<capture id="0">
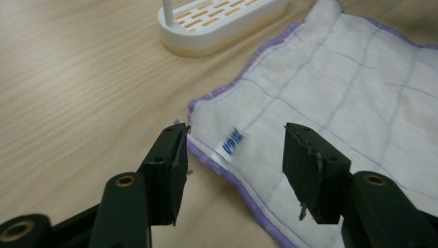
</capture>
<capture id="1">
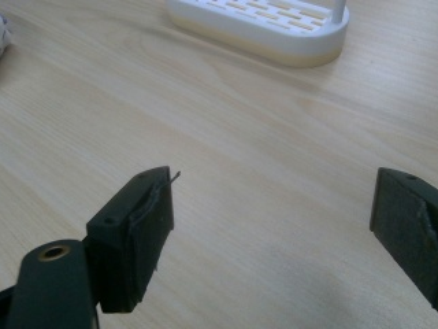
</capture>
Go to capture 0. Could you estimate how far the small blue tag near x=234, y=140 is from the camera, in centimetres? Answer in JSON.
{"answer_cm": 16.6}
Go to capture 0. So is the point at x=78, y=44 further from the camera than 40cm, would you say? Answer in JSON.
{"answer": false}
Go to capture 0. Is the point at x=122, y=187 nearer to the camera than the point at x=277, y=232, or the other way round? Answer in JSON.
{"answer": "point at x=122, y=187"}
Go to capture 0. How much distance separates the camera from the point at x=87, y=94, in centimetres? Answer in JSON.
{"answer_cm": 18.6}
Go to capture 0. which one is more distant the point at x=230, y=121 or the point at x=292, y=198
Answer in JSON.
{"answer": "point at x=230, y=121"}
